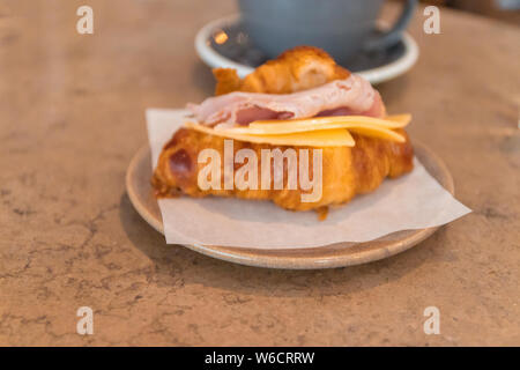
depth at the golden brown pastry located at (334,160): 43.4 cm
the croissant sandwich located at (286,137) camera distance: 43.2 cm
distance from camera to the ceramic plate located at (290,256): 39.3 cm
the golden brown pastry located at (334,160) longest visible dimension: 12.6 cm
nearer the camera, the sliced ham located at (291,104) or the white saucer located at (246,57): the sliced ham
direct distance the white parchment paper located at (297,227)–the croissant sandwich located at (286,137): 4.6 cm
